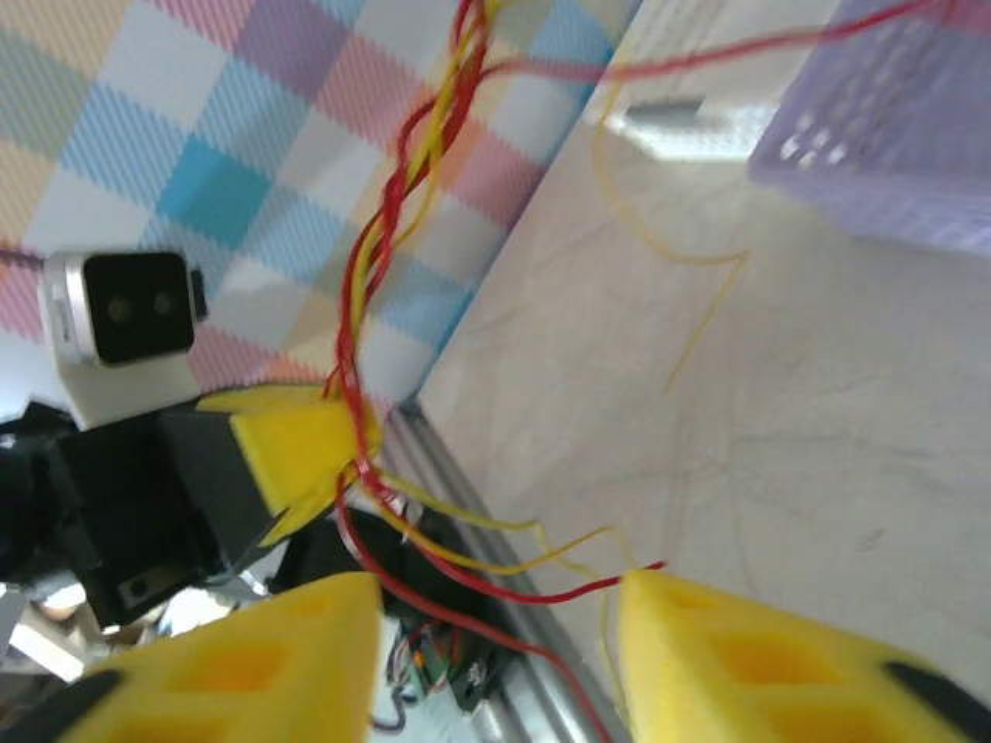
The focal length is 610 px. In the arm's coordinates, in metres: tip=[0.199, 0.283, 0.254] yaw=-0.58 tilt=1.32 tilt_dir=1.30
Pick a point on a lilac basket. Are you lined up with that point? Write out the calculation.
Lilac basket: at (878, 132)
Going straight down, the gripper lands: right of the picture
Error right in the picture ≈ 0.081 m, after correcting for the viewing angle (in raw pixels, the point is left of the landing spot)
Error up in the picture ≈ 0.289 m
Picture right, in the arm's axes = (cos(yaw), sin(yaw)) = (cos(-0.58), sin(-0.58)) = (0.836, -0.548)
Picture up, in the arm's axes = (-sin(yaw), cos(yaw)) = (0.548, 0.836)
Move = error right * picture right + error up * picture up = 0.081 * (0.836, -0.548) + 0.289 * (0.548, 0.836) = (0.226, 0.197) m
Target = tip + move = (0.199, 0.283) + (0.226, 0.197) = (0.425, 0.480) m
Length of the move = sqrt(0.226^2 + 0.197^2) = 0.300 m
Lined up (within 0.02 m)? 0.300 >= 0.02, so no
